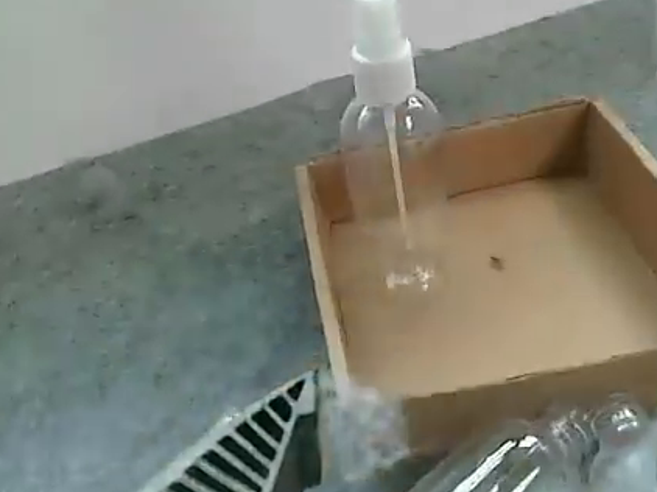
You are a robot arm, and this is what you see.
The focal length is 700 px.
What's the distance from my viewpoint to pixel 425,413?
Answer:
Roughly 24.1 centimeters.
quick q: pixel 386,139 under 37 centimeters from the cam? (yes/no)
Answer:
Yes.
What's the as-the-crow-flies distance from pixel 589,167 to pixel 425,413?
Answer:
Roughly 18.2 centimeters.
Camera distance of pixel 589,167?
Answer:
Roughly 35.8 centimeters.
